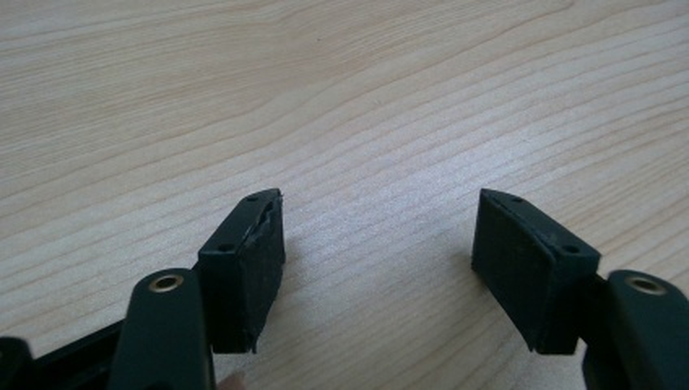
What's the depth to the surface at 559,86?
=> The depth is 14.5 cm.
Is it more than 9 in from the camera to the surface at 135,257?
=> No
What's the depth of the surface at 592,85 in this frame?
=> Estimated at 14.5 cm.
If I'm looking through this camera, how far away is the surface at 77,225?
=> Looks like 11.2 cm.
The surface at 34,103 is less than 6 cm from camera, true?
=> No
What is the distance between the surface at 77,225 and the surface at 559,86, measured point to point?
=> Around 18.7 cm.
